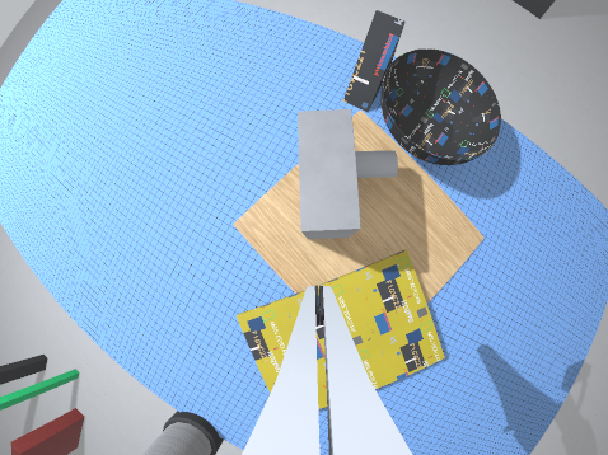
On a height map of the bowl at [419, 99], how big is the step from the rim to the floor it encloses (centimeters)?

around 7.8 cm

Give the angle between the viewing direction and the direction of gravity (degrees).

around 7°

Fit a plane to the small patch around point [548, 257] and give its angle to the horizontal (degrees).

around 0°

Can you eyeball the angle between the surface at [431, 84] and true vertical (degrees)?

around 38°

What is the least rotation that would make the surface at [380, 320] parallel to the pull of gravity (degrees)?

around 90°

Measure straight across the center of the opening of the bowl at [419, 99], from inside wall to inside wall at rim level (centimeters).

around 16.1 cm

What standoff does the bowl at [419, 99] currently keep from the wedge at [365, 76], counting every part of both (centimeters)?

around 0.9 cm

